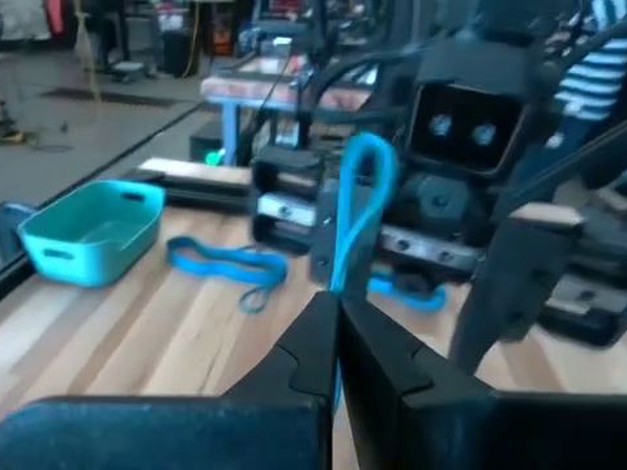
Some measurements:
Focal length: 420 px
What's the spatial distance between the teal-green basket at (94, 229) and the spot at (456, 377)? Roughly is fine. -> 55 centimetres
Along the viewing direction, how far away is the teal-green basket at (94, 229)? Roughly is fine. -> 53 centimetres
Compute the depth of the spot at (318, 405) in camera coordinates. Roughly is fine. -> 4 centimetres
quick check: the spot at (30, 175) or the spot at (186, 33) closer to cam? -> The spot at (30, 175)
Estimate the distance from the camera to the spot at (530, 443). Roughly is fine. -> 4 centimetres
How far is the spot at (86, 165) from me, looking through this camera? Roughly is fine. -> 294 centimetres
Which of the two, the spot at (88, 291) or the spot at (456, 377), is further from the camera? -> The spot at (88, 291)
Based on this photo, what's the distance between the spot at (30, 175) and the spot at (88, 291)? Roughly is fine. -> 283 centimetres
